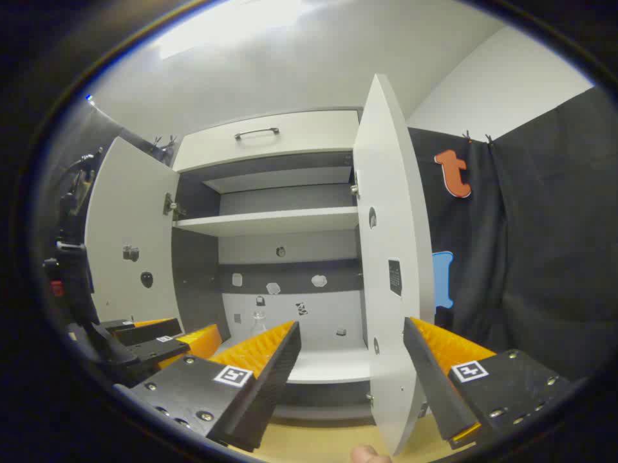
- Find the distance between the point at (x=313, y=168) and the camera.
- About 54.8 centimetres from the camera.
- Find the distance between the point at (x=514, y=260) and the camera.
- About 56.8 centimetres from the camera.
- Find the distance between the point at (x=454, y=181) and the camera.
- About 72.0 centimetres from the camera.
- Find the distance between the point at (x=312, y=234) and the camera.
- About 73.6 centimetres from the camera.
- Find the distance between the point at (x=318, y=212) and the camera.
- About 45.2 centimetres from the camera.
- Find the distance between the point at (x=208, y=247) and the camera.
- About 64.9 centimetres from the camera.
